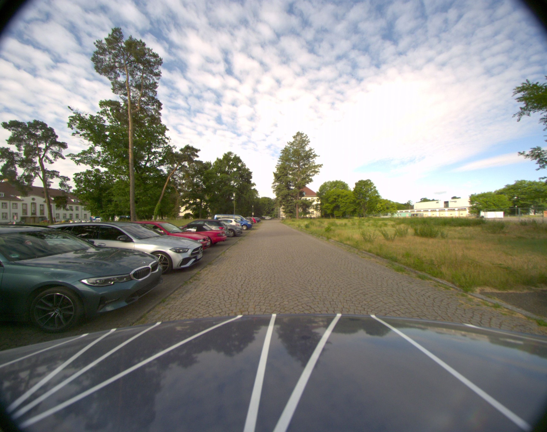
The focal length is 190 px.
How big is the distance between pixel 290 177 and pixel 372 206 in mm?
26288

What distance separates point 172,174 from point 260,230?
34.1 m

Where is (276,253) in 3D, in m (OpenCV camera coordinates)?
(0.11, 1.58, 8.65)

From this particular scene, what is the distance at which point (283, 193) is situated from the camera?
62.4 m

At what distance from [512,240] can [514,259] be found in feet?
17.5

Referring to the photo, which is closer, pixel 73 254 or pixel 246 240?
pixel 73 254

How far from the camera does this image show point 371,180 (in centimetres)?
5364

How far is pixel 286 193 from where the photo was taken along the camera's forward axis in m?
63.6

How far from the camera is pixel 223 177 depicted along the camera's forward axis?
68.0 m

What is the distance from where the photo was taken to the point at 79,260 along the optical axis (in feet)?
11.6

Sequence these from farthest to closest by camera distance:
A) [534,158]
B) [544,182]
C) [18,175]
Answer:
[18,175], [534,158], [544,182]

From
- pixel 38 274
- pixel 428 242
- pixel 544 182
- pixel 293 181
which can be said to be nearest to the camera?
pixel 38 274

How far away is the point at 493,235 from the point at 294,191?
5101 centimetres

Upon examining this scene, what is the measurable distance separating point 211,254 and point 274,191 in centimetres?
6233

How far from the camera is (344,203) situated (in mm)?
63640

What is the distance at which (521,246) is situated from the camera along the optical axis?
305 inches

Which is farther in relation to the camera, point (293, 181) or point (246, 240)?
point (293, 181)

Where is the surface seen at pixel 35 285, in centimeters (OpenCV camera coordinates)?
(-326, 92, 262)

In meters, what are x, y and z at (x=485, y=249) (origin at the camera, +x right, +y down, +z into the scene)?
(8.76, 1.29, 7.98)

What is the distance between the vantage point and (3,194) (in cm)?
6999

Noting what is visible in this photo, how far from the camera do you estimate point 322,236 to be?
14.5 m

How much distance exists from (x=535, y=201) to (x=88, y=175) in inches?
3293

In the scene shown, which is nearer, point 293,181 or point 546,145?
point 546,145
